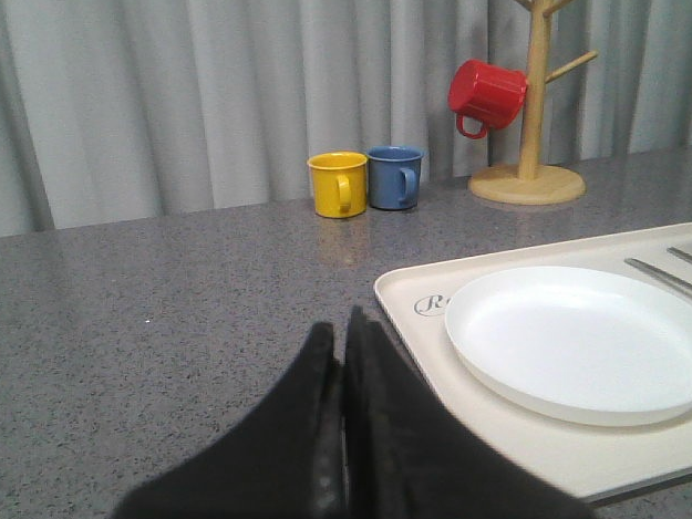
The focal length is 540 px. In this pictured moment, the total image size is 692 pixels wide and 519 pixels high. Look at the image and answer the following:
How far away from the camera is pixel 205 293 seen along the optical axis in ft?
1.716

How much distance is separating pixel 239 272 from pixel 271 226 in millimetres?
131

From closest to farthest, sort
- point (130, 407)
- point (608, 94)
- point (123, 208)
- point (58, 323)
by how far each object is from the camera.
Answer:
1. point (130, 407)
2. point (58, 323)
3. point (123, 208)
4. point (608, 94)

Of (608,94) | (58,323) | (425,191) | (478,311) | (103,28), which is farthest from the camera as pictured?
(608,94)

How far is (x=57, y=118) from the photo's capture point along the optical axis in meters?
0.651

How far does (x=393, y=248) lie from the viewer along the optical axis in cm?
59.5

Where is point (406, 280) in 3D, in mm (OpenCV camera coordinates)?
(58, 20, 516)

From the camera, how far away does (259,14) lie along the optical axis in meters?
0.678

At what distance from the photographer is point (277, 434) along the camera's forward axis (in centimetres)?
7.5

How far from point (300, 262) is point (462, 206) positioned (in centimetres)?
24.8

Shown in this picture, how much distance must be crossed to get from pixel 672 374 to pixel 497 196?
379 millimetres

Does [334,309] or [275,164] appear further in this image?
[275,164]

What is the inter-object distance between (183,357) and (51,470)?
117 mm

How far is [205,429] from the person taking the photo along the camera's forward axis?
0.351 meters

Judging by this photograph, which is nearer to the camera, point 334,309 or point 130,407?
point 130,407

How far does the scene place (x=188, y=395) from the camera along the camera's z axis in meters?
0.384

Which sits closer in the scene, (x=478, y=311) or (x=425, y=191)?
(x=478, y=311)

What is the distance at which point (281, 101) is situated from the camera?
727 millimetres

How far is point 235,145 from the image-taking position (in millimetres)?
721

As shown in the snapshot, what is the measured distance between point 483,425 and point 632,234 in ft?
1.075

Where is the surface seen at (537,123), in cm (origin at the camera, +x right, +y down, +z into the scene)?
(25.1, -17.8, 70.6)

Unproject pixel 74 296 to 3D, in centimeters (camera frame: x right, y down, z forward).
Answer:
(-26.4, 3.5, 53.7)

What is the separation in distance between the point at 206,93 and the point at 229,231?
0.180 metres
